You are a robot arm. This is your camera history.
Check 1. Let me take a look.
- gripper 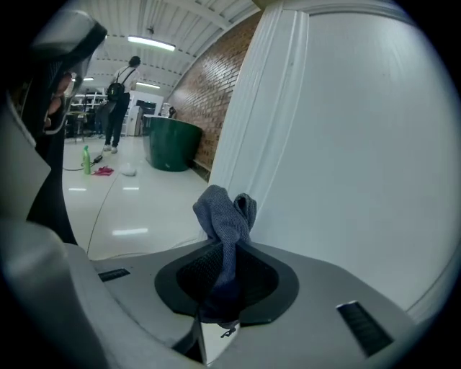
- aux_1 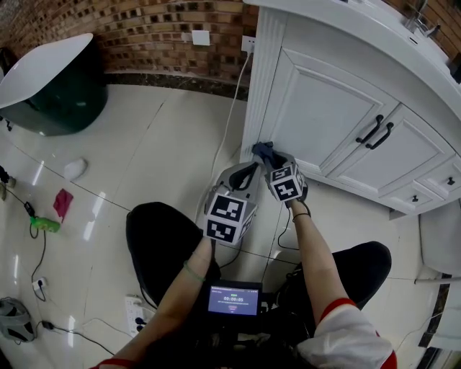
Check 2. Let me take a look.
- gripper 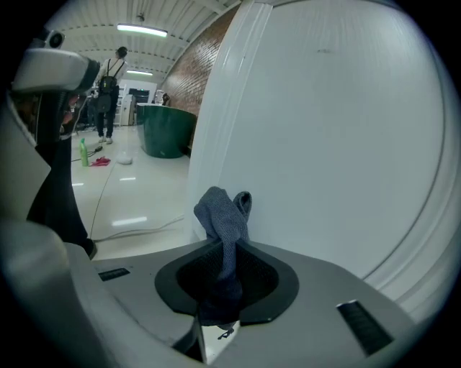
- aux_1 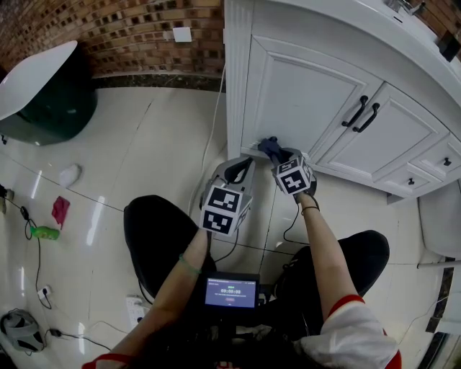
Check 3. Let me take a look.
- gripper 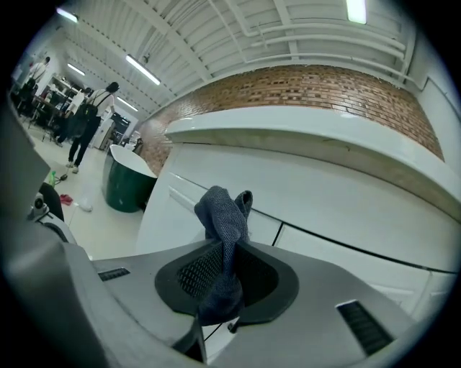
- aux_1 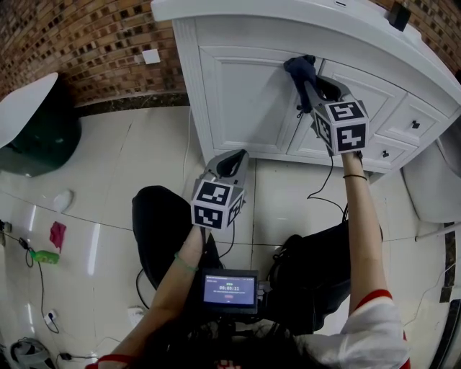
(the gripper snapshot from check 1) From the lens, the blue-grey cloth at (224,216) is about 4 in away.
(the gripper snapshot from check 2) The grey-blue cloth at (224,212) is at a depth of 4 in.
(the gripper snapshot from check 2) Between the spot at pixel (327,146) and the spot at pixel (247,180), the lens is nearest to the spot at pixel (327,146).
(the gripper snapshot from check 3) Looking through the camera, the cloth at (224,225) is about 4 in away.
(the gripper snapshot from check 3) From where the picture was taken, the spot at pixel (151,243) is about 10 in away.
